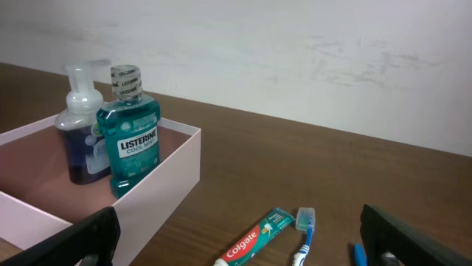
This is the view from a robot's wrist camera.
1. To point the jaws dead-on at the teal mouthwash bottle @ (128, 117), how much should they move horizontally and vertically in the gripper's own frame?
It's 12.3 centimetres left and 2.8 centimetres down in the gripper's frame.
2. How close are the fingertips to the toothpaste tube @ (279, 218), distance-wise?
Something like 23.7 centimetres.
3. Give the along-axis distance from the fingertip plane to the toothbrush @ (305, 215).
About 17.2 centimetres, forward only.
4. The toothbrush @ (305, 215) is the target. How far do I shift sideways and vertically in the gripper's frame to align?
Aligning the claw with the toothbrush @ (305, 215) in the tool frame takes 9.4 centimetres right and 16.1 centimetres down.
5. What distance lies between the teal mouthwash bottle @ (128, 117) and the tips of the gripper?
The gap is 22.4 centimetres.
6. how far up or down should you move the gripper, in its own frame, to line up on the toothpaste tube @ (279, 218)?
The gripper's vertical error to the toothpaste tube @ (279, 218), expressed in its own frame, is 16.0 centimetres down.
